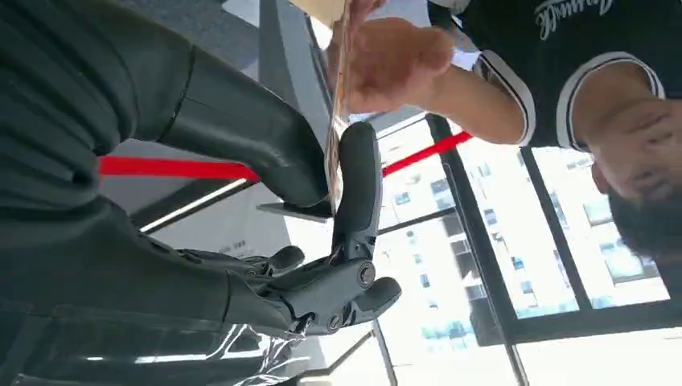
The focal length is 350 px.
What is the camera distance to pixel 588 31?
662 millimetres

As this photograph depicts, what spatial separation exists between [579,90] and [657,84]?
119 mm

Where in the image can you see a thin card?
(337, 104)

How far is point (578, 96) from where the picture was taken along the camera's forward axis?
67.4cm

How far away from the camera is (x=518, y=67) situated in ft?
2.393

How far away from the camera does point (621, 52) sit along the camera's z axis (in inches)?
25.09

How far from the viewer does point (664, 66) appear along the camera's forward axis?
2.044ft

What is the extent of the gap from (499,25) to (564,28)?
4.95 inches

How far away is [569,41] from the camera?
674 millimetres

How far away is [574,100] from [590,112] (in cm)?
4.0

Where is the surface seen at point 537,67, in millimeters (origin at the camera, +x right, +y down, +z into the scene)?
(402, -262, 707)

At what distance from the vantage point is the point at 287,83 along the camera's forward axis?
4.414 ft

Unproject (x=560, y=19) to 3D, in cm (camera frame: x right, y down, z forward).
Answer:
(43.0, -34.6, 67.7)

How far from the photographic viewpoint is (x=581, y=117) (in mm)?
670
